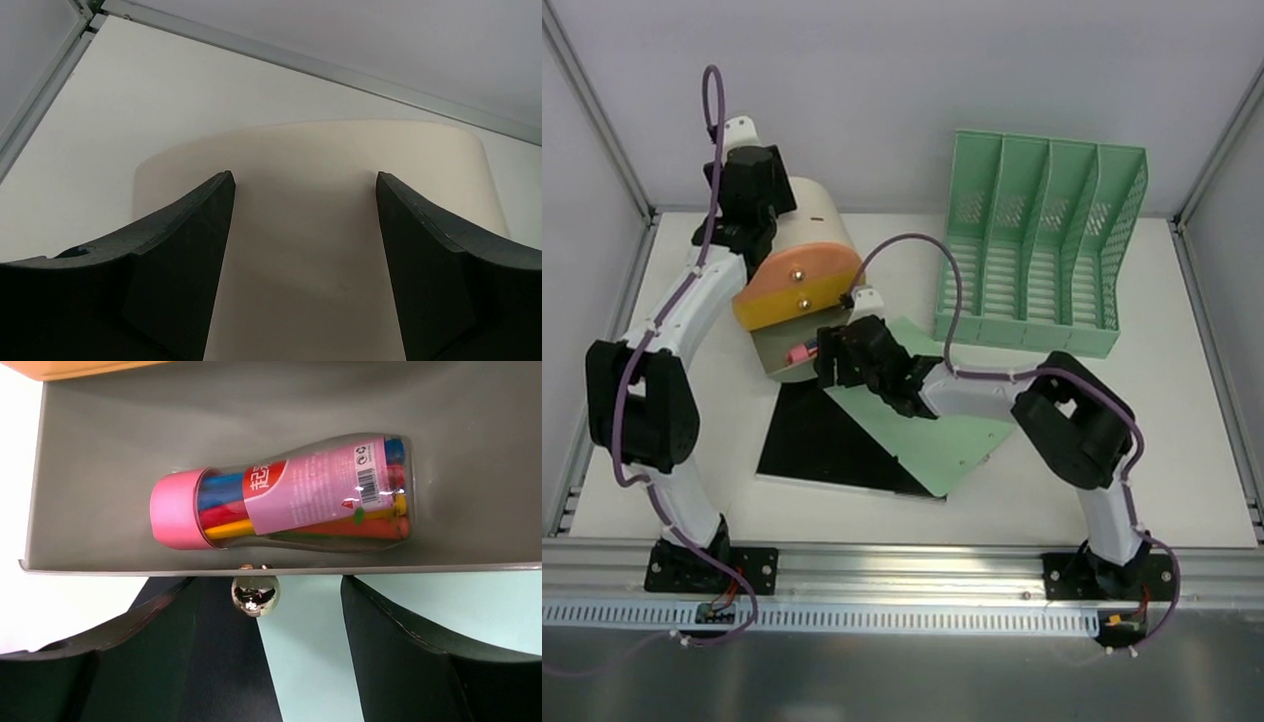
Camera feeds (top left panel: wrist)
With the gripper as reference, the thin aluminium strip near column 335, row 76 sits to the right.
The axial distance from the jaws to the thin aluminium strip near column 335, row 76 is 268 mm.
